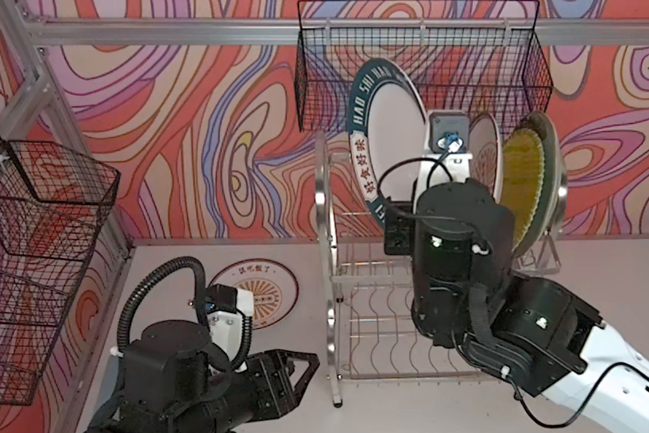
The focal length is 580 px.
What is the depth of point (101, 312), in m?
1.17
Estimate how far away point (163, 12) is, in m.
0.91
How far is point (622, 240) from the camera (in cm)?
125.4
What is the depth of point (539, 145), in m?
0.74
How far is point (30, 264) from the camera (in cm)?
95.1
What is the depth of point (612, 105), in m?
1.03
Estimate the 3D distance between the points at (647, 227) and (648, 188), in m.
0.11
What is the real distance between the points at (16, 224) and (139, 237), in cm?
48.0
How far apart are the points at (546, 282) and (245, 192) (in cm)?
84.3
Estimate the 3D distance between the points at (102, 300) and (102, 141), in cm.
31.8
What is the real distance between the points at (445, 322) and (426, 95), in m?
0.68
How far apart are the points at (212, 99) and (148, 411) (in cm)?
70.3
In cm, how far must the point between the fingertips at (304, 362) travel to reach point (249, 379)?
10.1
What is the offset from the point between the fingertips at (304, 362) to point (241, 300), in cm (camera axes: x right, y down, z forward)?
-5.9, -7.3, -6.8
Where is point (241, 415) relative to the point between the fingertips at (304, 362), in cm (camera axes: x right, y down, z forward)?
-5.0, 4.1, -10.6
